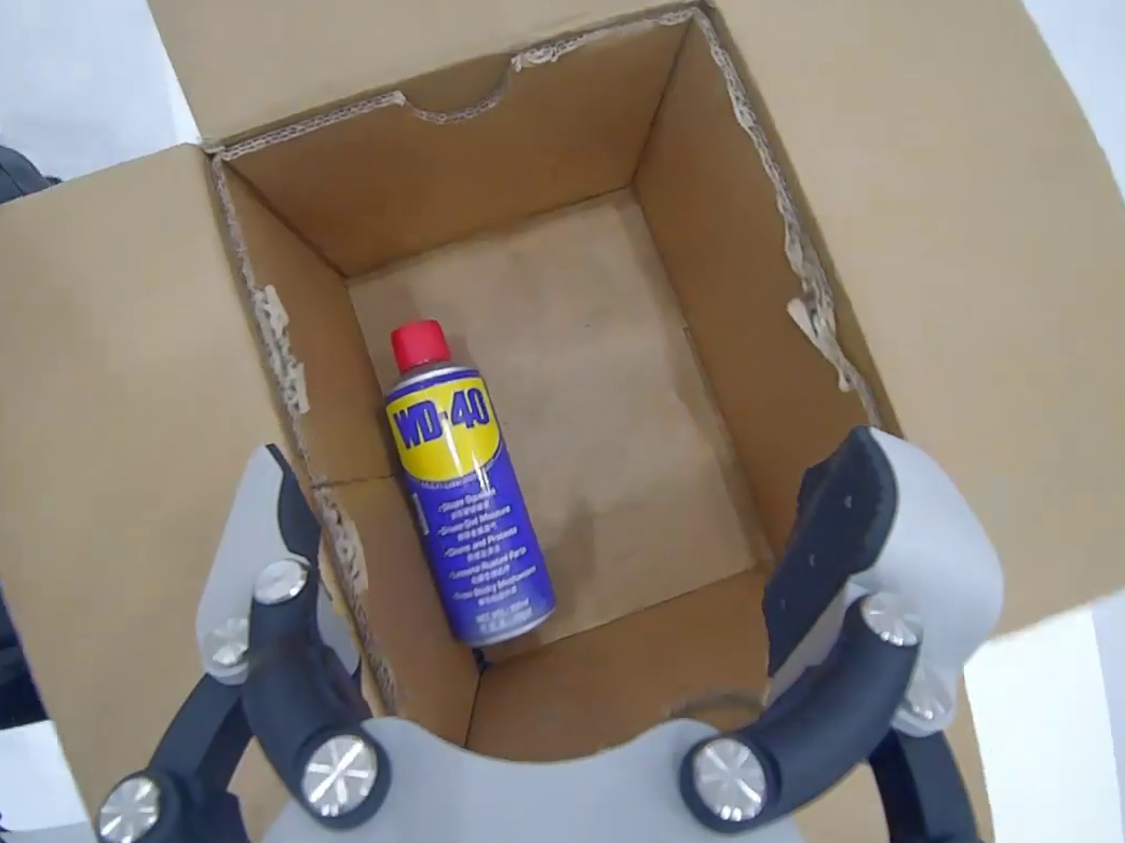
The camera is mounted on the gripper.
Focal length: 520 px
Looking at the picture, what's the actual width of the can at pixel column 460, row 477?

roughly 6.1 cm

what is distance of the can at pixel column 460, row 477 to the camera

roughly 29.2 cm

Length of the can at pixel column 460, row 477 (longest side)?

roughly 19.4 cm

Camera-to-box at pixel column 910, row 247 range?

roughly 20.8 cm

